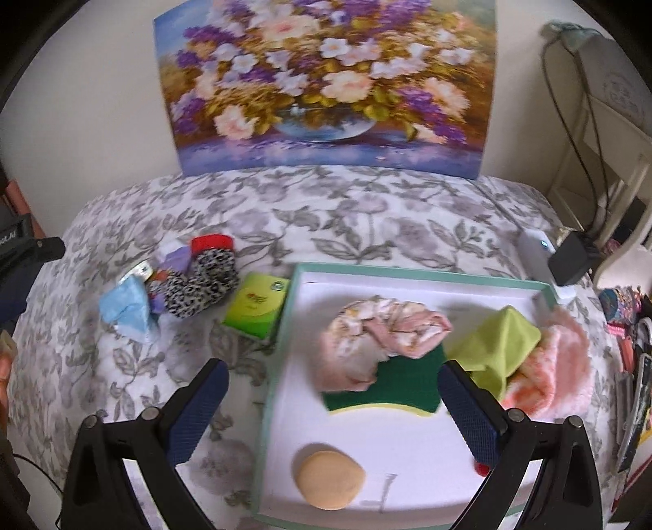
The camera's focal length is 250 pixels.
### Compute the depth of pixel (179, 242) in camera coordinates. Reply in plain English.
It's 29.6 centimeters away.

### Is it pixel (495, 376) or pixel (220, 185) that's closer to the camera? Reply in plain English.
Looks like pixel (495, 376).

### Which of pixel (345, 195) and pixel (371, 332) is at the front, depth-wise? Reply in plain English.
It's pixel (371, 332).

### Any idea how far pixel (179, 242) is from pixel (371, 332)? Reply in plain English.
My estimate is 28.3 centimeters.

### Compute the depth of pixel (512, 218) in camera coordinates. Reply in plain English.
It's 30.9 centimeters away.

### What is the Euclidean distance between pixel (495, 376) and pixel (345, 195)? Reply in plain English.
29.3 centimeters or so.

